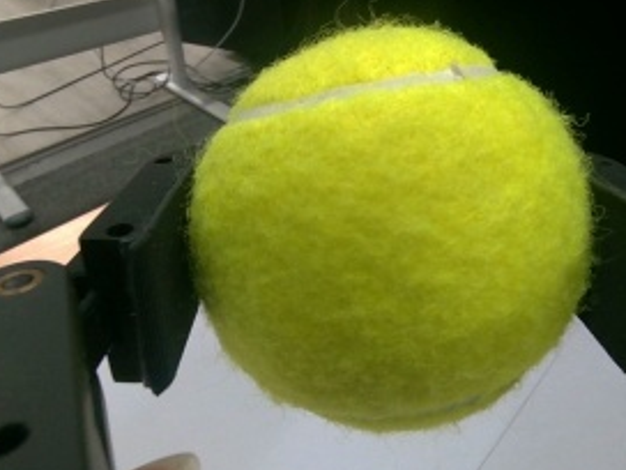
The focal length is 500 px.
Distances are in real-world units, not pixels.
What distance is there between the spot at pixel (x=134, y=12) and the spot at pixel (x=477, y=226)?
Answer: 6.6 ft
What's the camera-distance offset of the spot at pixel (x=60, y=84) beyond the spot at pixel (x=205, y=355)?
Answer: 5.8 ft
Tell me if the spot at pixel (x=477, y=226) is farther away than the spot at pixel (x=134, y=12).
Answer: no
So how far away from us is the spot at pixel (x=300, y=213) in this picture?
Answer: 0.2 ft
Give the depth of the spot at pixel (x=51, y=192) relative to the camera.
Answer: 5.2 ft
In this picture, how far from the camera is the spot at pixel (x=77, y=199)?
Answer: 5.1 ft
